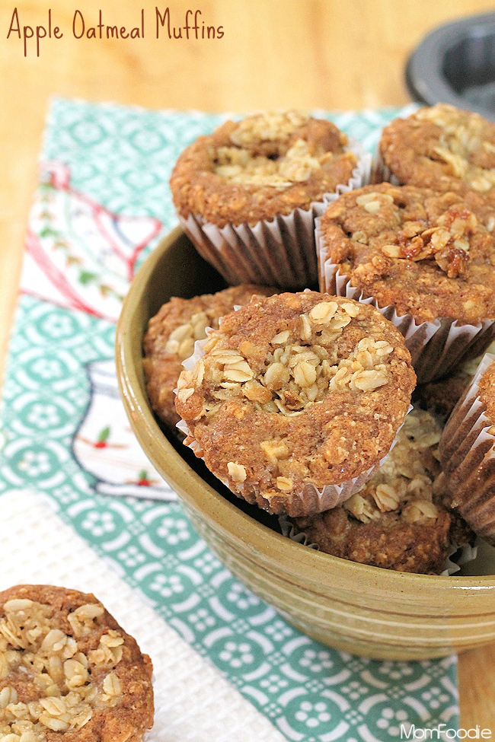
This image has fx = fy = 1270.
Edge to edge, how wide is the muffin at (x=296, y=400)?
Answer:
approximately 6.9 cm
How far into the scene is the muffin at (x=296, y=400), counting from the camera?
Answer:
approximately 38.0 cm
